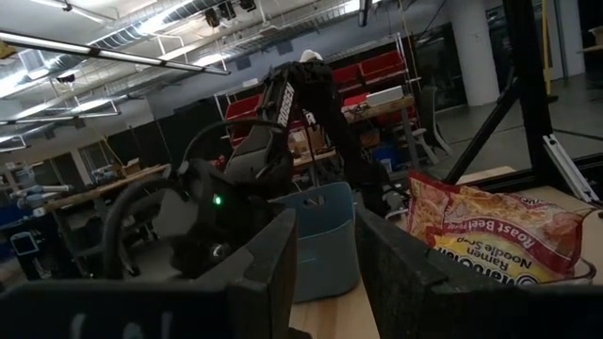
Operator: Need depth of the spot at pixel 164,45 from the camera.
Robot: Depth: 468.9 cm.
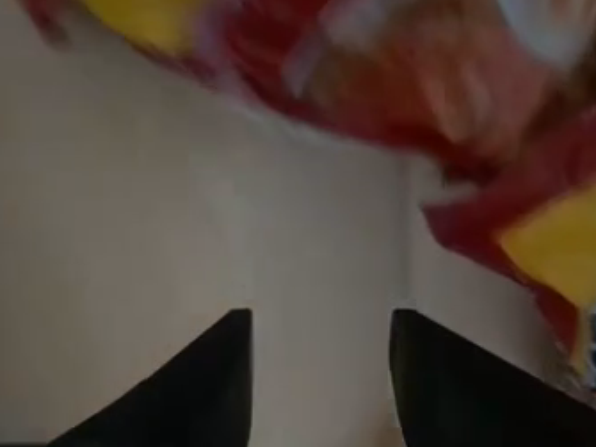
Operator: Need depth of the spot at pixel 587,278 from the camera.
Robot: Depth: 12.7 cm.
